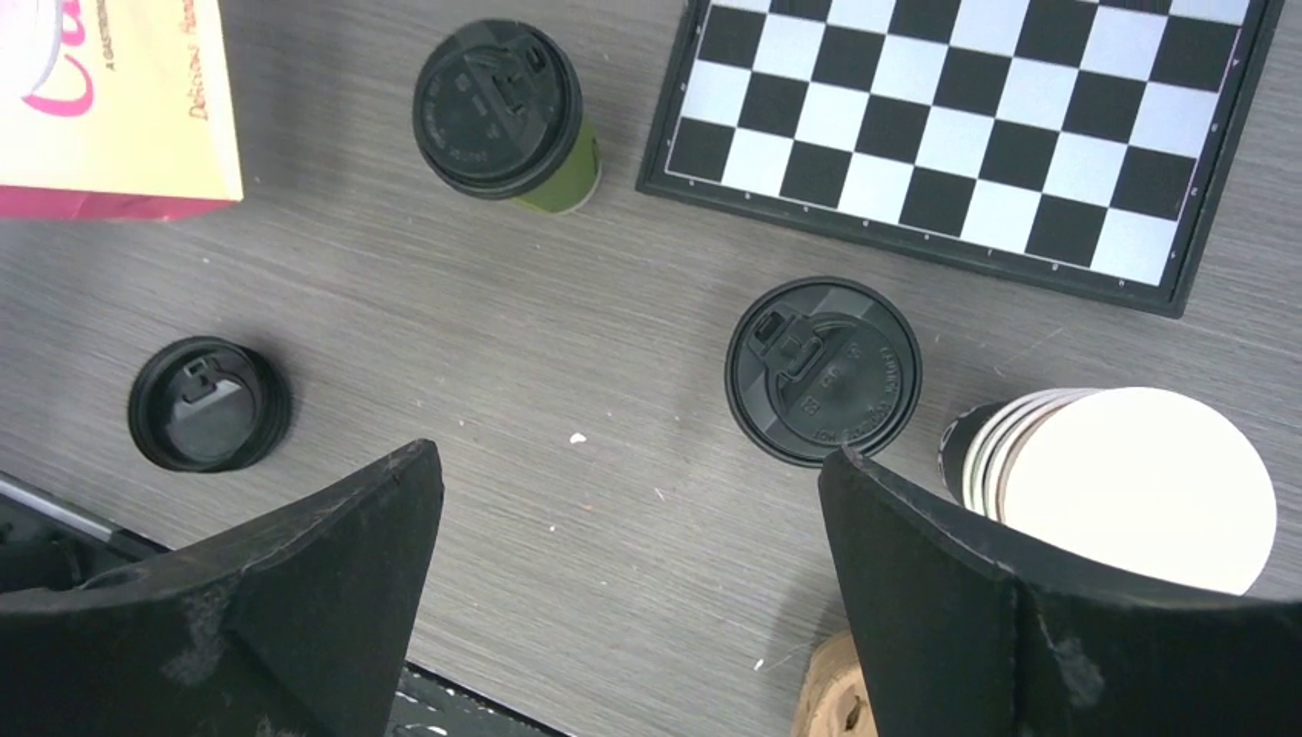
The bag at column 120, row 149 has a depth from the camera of 13.6in.
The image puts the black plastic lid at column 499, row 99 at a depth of 12.9in.
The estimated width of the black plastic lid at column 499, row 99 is 3.4in.
